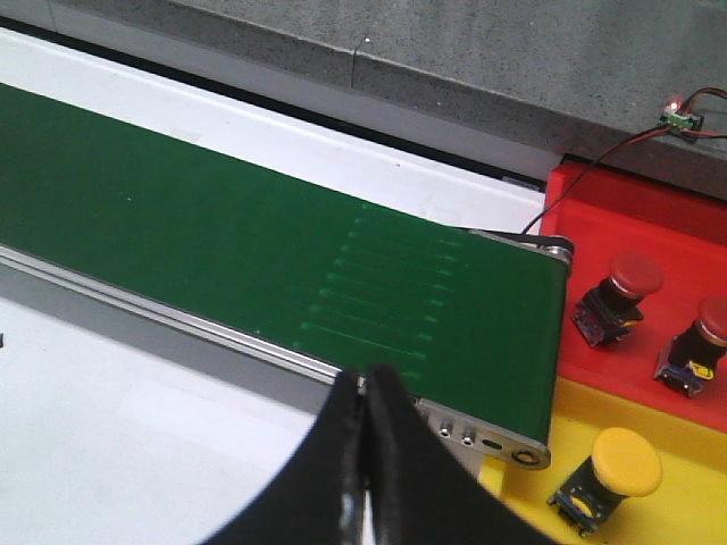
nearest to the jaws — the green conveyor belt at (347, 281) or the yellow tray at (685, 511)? green conveyor belt
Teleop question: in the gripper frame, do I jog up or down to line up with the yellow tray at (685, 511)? down
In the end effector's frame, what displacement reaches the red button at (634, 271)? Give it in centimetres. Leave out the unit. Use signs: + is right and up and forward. [19.2, -7.9, 27.9]
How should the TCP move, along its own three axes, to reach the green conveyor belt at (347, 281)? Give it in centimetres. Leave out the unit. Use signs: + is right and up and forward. [-1.4, -7.7, 25.4]
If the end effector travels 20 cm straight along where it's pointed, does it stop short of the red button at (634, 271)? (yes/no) Yes
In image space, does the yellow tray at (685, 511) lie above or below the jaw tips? Below
